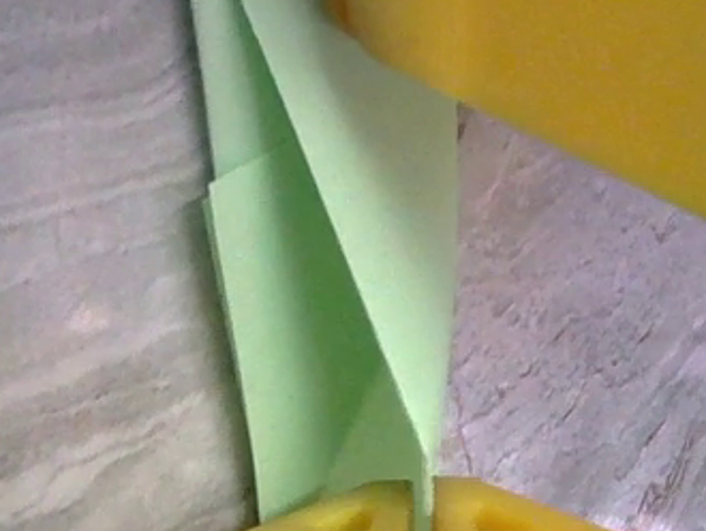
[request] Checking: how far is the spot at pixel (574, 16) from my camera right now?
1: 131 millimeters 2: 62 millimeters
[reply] 2
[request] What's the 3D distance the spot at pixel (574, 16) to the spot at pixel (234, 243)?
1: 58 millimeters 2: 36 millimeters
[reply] 2
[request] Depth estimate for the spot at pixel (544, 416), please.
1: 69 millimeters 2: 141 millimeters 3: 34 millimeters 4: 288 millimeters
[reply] 2
